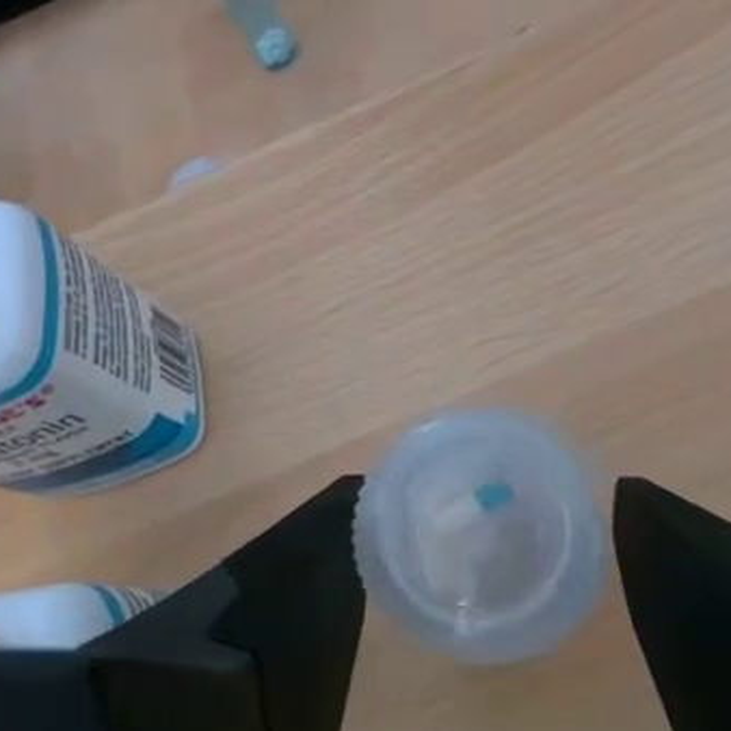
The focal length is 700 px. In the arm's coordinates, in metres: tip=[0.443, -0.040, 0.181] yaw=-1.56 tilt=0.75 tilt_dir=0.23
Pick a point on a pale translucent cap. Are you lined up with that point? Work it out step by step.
Pale translucent cap: pixel (481, 537)
Going straight down, the gripper lands at: (489, 518)
Error right in the picture: about 0.001 m
Error up in the picture: about -0.006 m
Picture right, in the arm's axes = (cos(yaw), sin(yaw)) = (cos(-1.56), sin(-1.56)) = (0.011, -1.000)
Picture up, in the arm's axes = (-sin(yaw), cos(yaw)) = (1.000, 0.011)
Move = error right * picture right + error up * picture up = 0.001 * (0.011, -1.000) + (-0.006) * (1.000, 0.011) = (-0.006, -0.001) m
Target = tip + move = (0.443, -0.040) + (-0.006, -0.001) = (0.437, -0.041) m
Length of the move = sqrt((-0.006)^2 + (-0.001)^2) = 0.006 m
Lined up (within 0.02 m)? 0.006 < 0.02, so yes
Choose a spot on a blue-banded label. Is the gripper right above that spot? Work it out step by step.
Blue-banded label: pixel (100, 394)
Going straight down, the gripper lands at: (489, 518)
Error right in the picture: about -0.072 m
Error up in the picture: about 0.027 m
Picture right, in the arm's axes = (cos(yaw), sin(yaw)) = (cos(-1.56), sin(-1.56)) = (0.011, -1.000)
Picture up, in the arm's axes = (-sin(yaw), cos(yaw)) = (1.000, 0.011)
Move = error right * picture right + error up * picture up = -0.072 * (0.011, -1.000) + 0.027 * (1.000, 0.011) = (0.026, 0.072) m
Target = tip + move = (0.443, -0.040) + (0.026, 0.072) = (0.469, 0.032) m
Length of the move = sqrt(0.026^2 + 0.072^2) = 0.077 m
Lined up (within 0.02 m)? 0.077 >= 0.02, so no
